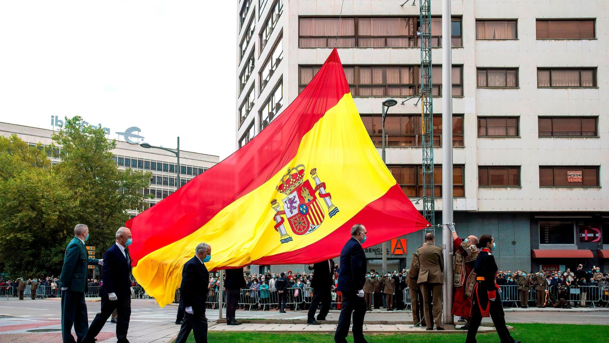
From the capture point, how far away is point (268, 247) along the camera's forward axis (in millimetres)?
11227

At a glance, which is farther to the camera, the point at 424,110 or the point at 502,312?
the point at 424,110

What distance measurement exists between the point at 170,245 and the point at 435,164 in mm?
27812

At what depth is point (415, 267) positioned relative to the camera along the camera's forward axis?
1373 centimetres

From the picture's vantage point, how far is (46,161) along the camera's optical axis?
64.2 metres

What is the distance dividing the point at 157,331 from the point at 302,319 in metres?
3.22

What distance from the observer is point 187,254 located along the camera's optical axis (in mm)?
11680

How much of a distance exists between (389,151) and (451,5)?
971 centimetres

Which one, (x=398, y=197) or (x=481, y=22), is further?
(x=481, y=22)

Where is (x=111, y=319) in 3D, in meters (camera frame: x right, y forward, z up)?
(-4.65, 15.64, -3.55)

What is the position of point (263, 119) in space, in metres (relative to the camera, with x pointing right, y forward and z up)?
(-3.01, 47.31, 3.76)

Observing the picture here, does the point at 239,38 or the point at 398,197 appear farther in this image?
the point at 239,38

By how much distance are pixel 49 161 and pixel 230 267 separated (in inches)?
2364

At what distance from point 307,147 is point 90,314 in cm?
1417

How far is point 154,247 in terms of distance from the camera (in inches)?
472

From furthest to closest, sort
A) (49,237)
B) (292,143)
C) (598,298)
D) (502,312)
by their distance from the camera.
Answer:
1. (49,237)
2. (598,298)
3. (292,143)
4. (502,312)

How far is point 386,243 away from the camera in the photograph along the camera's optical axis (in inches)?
1400

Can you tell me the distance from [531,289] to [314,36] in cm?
1955

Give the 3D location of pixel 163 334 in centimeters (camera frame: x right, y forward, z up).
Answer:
(-262, 1204, -302)

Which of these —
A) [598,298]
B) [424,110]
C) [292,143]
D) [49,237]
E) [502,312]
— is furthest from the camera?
[49,237]

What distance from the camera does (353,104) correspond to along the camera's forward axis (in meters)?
12.8

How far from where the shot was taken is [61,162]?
187 feet

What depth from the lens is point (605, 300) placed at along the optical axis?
2812 cm
